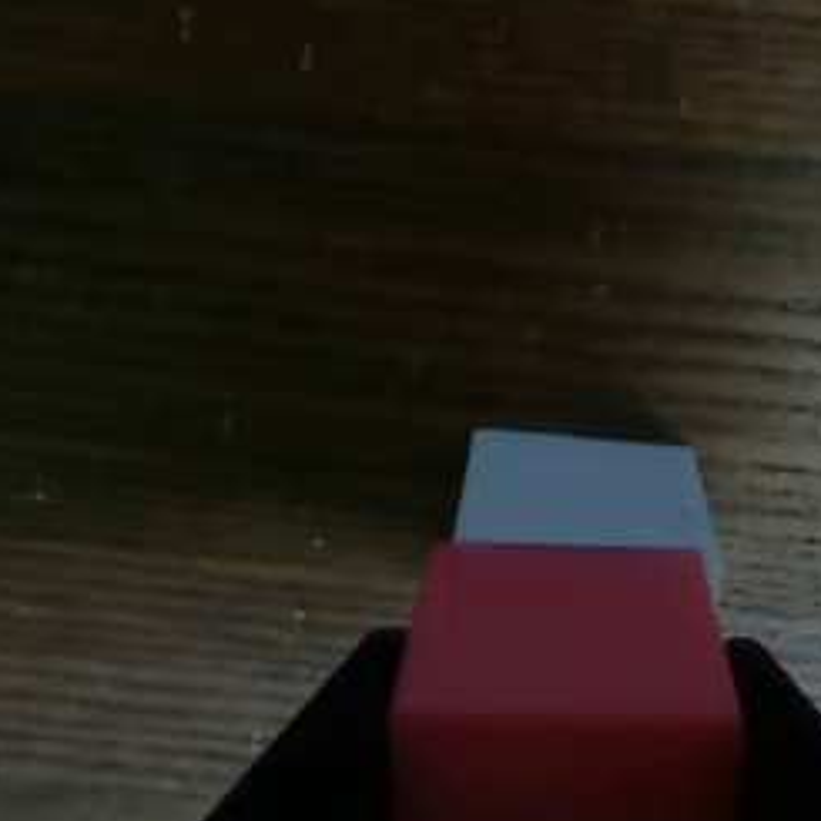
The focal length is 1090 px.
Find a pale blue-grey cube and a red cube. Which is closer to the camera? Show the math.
Pale blue-grey cube: pixel (588, 494), depth ≈ 11.3 cm
Red cube: pixel (557, 742), depth ≈ 7.8 cm
Compare the depths: 7.8 < 11.3
Closer: red cube
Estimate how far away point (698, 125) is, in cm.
11.7
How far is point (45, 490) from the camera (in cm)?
12.9
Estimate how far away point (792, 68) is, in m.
0.115
